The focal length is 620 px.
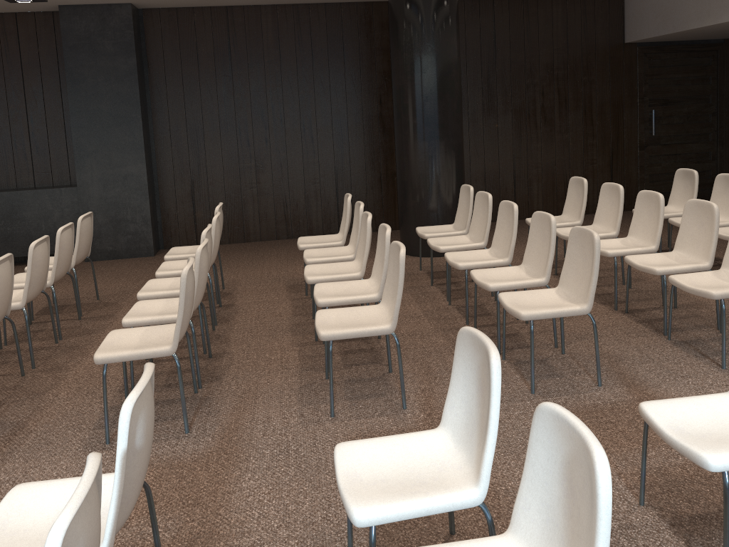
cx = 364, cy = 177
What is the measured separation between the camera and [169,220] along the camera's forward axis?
8.31 metres

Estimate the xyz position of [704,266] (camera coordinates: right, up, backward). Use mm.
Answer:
(2420, -638, -4442)

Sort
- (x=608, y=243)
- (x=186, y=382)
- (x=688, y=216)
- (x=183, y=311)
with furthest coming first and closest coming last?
(x=608, y=243) → (x=688, y=216) → (x=186, y=382) → (x=183, y=311)

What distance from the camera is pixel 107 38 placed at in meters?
7.61

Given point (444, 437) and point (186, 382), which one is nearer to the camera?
point (444, 437)

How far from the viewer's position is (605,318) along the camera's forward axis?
15.8ft

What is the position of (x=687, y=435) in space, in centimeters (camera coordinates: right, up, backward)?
(117, -94, -226)

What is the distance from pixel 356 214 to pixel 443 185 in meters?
1.69

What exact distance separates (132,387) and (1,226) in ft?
16.0

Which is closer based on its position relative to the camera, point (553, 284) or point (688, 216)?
point (688, 216)

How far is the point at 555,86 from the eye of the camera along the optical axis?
8.92 meters

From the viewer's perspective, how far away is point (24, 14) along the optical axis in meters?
7.81

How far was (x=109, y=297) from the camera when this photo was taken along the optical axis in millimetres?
6171

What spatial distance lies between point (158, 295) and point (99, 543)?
313 centimetres

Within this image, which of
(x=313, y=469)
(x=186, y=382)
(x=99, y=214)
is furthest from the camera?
(x=99, y=214)

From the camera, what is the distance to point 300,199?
28.0ft

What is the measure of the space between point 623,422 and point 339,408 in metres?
1.54

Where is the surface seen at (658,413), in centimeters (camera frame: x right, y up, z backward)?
(114, -91, -241)

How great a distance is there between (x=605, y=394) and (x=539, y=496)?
2133 millimetres

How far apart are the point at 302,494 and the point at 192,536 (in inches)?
19.5

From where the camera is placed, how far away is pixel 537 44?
8820 mm

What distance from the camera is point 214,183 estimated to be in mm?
8356

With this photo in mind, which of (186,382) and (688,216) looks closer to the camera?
(186,382)
